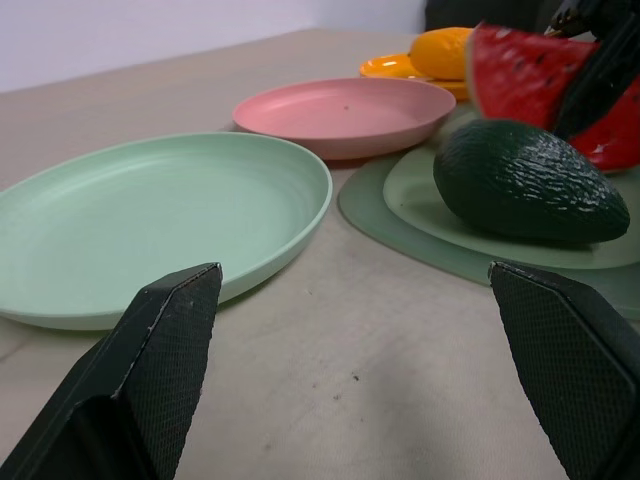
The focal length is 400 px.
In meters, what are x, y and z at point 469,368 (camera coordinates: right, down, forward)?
(0.054, 0.046, 0.141)

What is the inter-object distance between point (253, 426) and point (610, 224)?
171 mm

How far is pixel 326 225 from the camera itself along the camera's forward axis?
0.225m

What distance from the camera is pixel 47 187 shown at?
0.808 feet

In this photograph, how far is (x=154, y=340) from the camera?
0.065 meters

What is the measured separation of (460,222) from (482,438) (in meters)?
0.117

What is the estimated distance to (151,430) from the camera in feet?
0.208

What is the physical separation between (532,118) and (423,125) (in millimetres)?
69

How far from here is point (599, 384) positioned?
0.060 meters

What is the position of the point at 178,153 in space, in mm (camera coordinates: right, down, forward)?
(-107, -66, 295)

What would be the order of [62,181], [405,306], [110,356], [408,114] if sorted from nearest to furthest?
[110,356] < [405,306] < [62,181] < [408,114]

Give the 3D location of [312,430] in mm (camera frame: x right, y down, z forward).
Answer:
(-3, 60, 125)

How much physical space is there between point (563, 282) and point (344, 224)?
0.154m

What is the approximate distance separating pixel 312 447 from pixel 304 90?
1.206ft

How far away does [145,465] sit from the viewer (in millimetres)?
62

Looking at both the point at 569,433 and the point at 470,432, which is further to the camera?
the point at 470,432

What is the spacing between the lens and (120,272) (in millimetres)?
195

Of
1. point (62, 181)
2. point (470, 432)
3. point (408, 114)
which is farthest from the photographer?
point (408, 114)

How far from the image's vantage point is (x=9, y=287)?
17.9 centimetres

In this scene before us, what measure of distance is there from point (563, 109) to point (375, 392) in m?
0.205

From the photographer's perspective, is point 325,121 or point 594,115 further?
point 325,121

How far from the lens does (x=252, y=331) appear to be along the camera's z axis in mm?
162
